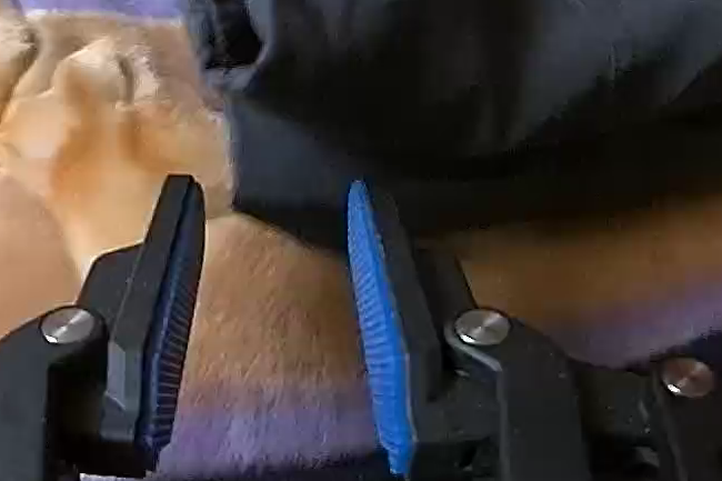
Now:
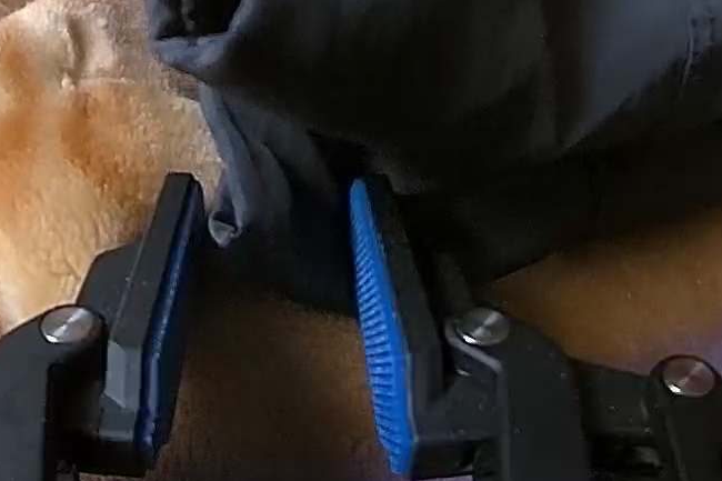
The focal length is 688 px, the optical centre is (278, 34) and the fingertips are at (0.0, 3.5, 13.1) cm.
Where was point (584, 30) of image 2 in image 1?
[523, 54]
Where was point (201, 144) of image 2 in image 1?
[228, 145]
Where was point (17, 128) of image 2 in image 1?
[84, 141]
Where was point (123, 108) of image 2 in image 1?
[167, 121]
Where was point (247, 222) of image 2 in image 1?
[267, 201]
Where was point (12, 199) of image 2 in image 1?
[84, 193]
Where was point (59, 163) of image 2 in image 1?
[119, 164]
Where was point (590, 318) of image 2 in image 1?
[561, 286]
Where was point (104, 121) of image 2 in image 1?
[153, 131]
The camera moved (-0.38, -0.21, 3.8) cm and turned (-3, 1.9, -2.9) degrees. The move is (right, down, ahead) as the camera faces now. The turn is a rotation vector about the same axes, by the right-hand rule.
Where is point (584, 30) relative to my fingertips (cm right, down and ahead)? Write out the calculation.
Same point in image 1: (523, 54)
Lens distortion: too large to triangulate
Depth by eye ≈ 11.2 cm
Right of the camera ≈ 5.4 cm
Down from the camera ≈ -0.1 cm
Offset = (right, down, depth) - fingertips = (5.4, -0.1, 11.2) - (0.0, 3.5, 13.1) = (5.4, -3.6, -1.9) cm
If I closed now, would that point be between the fingertips? no
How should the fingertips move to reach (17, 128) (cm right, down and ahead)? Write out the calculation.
Same point in image 1: (84, 141)
Lens distortion: too large to triangulate
Depth by eye ≈ 12.3 cm
Right of the camera ≈ -5.0 cm
Down from the camera ≈ 1.8 cm
Offset = (right, down, depth) - fingertips = (-5.0, 1.8, 12.3) - (0.0, 3.5, 13.1) = (-5.0, -1.7, -0.8) cm
If I closed now, would that point be between the fingertips? maybe
